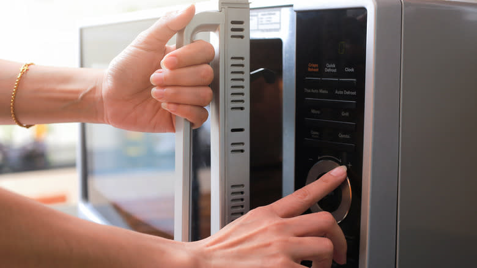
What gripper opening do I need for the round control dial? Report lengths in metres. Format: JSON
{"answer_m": 0.052}
